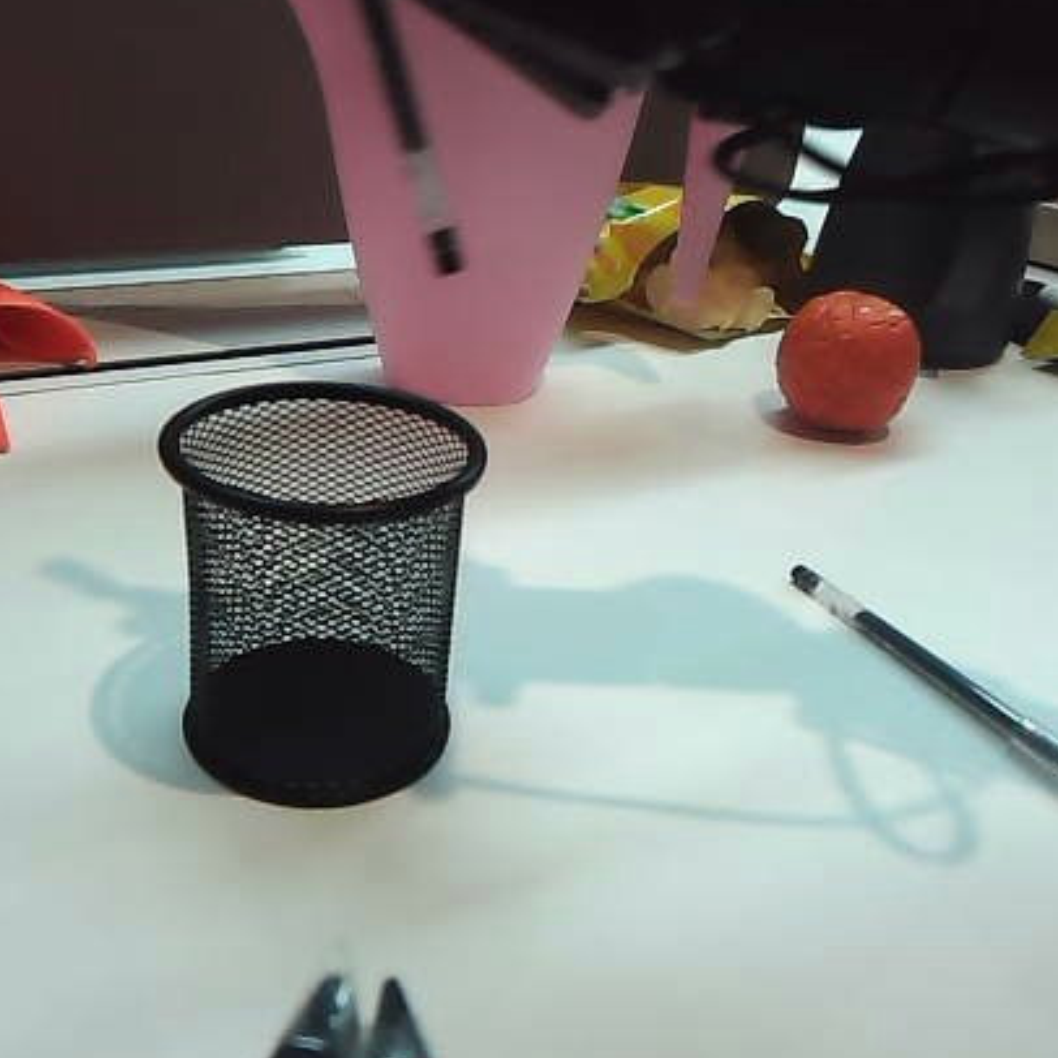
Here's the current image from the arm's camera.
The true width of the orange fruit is seven centimetres.
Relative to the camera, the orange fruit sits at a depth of fifty-nine centimetres.
